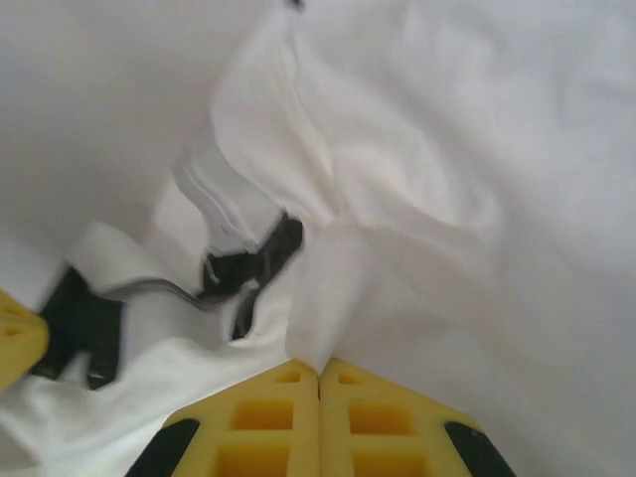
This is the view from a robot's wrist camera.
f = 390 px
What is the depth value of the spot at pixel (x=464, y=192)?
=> 0.189 meters.
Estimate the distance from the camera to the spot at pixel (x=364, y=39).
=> 0.245 meters, roughly.
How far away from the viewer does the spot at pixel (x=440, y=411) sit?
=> Close to 0.067 meters.
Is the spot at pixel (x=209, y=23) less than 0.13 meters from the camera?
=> no
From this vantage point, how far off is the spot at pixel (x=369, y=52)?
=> Close to 0.240 meters.
